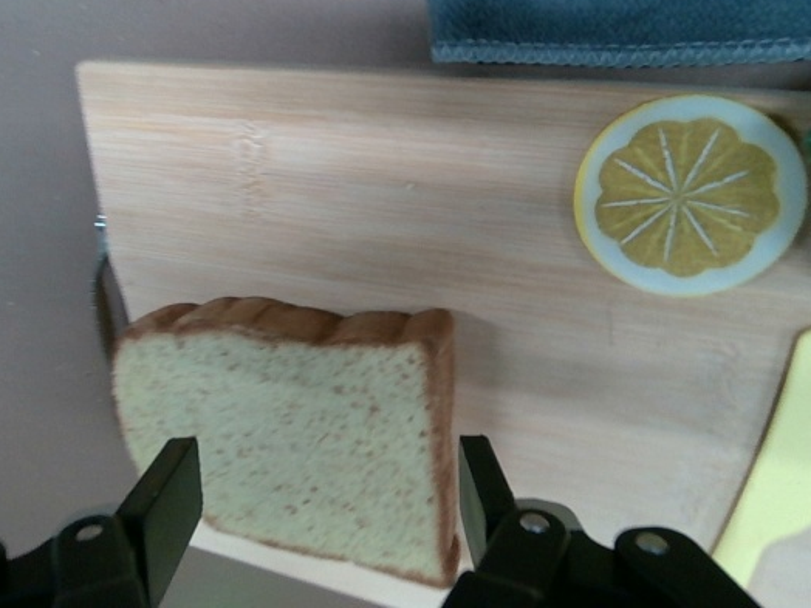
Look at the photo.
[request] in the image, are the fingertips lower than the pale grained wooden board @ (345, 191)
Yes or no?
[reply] Yes.
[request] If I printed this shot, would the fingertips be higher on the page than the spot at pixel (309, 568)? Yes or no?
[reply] Yes.
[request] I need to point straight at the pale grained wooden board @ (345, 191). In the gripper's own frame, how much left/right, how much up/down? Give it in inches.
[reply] Right by 0.1 inches, then up by 2.8 inches.
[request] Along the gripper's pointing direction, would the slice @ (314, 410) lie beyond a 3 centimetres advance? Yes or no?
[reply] Yes.
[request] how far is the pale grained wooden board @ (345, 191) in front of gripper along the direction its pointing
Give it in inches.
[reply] About 1.8 inches.
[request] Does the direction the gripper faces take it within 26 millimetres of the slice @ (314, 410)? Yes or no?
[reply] Yes.
